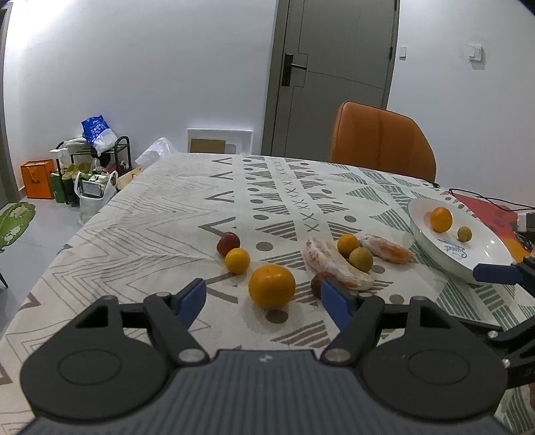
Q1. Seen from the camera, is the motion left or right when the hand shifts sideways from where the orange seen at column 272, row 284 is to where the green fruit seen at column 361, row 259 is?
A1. Right

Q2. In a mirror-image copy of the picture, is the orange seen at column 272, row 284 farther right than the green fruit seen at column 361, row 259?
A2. Yes

